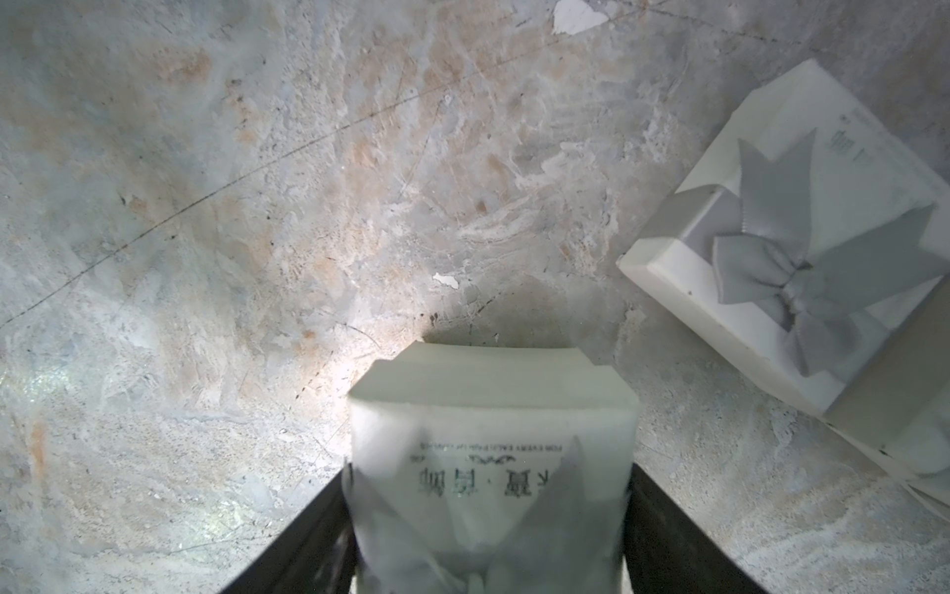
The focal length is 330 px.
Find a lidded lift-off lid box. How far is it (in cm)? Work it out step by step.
Location: (488, 411)
Edges: (349, 466), (629, 478)
Size in pixels = √((629 − 349)² + (478 − 466)²) = 280 px
Real size ≈ 6.9 cm
Distance = focal length × real size / size in pixels = 330 × 6.9 / 280 = 8.1 cm
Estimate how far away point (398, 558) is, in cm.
8.0
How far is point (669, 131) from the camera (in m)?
0.139
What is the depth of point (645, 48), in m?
0.136
